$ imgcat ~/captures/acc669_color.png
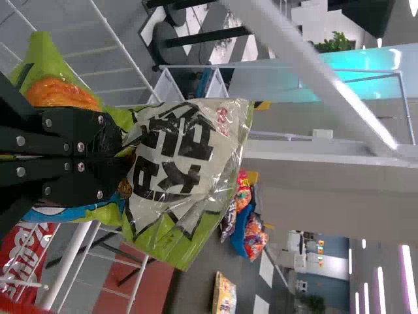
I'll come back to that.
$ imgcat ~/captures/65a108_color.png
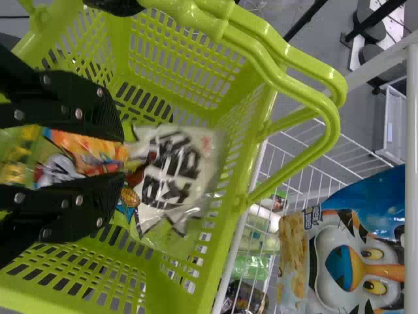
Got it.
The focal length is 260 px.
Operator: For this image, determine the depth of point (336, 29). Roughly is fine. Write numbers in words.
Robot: one hundred ninety-one centimetres
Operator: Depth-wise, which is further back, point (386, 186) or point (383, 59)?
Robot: point (386, 186)
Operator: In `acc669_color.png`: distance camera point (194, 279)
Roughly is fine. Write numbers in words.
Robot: ninety-eight centimetres
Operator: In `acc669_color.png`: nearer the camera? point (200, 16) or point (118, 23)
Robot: point (118, 23)
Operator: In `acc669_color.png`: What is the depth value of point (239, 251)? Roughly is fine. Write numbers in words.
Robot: one hundred thirty-eight centimetres
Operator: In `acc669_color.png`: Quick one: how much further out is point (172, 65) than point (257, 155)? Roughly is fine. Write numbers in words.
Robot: one hundred seventy-two centimetres
